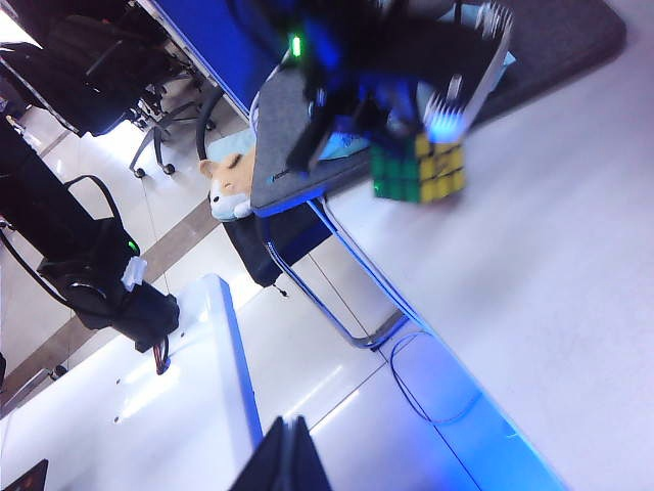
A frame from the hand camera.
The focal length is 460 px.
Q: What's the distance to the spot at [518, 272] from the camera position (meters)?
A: 0.347
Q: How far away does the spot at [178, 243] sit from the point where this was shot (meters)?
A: 2.324
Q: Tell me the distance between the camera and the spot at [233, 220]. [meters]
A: 1.187
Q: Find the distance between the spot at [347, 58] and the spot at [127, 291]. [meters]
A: 0.337
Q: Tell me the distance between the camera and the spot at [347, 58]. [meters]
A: 0.278
